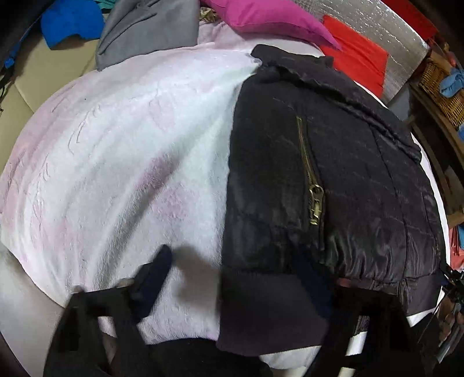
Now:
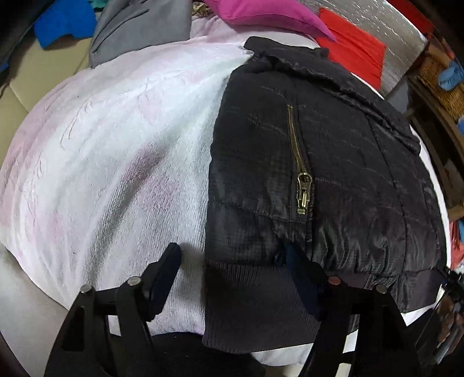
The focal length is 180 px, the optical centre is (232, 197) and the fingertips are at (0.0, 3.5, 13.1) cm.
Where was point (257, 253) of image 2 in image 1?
[272, 261]
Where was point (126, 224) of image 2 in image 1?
[141, 233]
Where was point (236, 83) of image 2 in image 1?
[247, 93]
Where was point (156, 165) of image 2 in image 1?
[170, 174]
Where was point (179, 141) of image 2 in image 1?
[193, 151]
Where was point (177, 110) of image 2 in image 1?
[190, 118]
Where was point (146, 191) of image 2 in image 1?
[161, 200]
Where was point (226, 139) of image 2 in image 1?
[242, 151]
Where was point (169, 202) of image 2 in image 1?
[184, 212]
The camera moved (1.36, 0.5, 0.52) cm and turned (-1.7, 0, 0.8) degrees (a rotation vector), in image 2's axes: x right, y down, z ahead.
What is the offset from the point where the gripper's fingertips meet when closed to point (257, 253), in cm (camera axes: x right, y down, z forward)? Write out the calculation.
Match in image 1: (272, 261)
Lens distortion: too large to triangulate
Estimated depth ~ 12.1 cm
Right of the camera ~ 1.8 cm
Down from the camera ~ 3.9 cm
From the fingertips = (right, down, depth) - fingertips = (1.8, 3.9, 12.1) - (0.0, 3.5, 13.1) = (1.8, 0.4, -1.0) cm
Between the fingers? yes
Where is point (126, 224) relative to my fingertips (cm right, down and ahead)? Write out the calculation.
Match in image 1: (141, 233)
Lens distortion: too large to triangulate
Estimated depth ~ 13.8 cm
Right of the camera ~ -9.4 cm
Down from the camera ~ 2.4 cm
From the fingertips = (right, down, depth) - fingertips = (-9.4, 2.4, 13.8) - (0.0, 3.5, 13.1) = (-9.4, -1.1, 0.7) cm
Between the fingers? no
